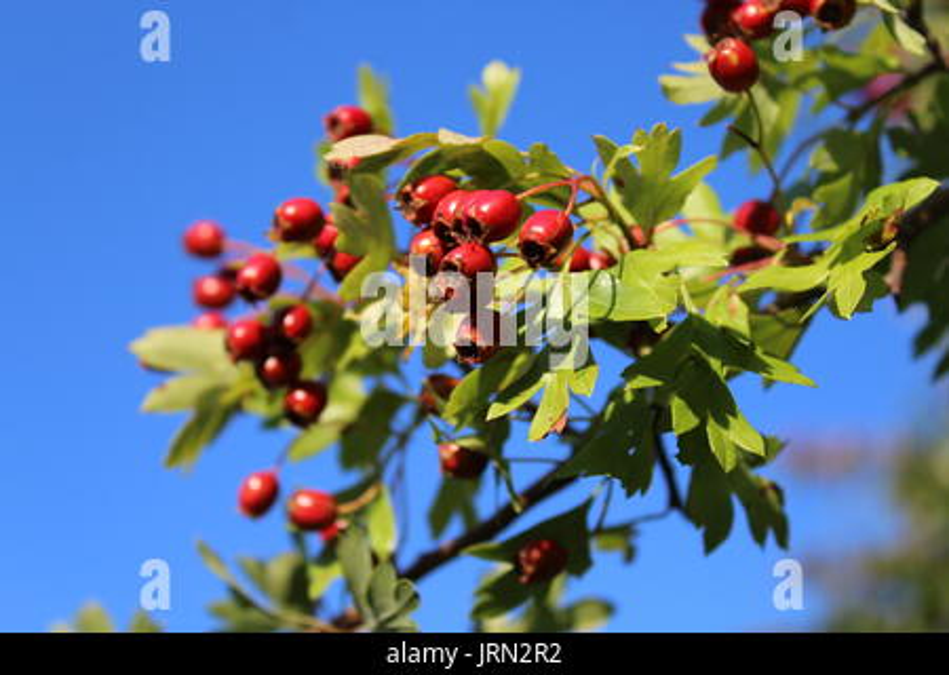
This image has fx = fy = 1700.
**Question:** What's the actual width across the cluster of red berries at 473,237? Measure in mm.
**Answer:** 35 mm

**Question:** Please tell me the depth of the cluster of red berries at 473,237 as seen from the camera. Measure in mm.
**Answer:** 272 mm

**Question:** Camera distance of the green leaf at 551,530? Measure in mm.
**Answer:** 327 mm

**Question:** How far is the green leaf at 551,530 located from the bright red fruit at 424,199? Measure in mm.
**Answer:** 77 mm

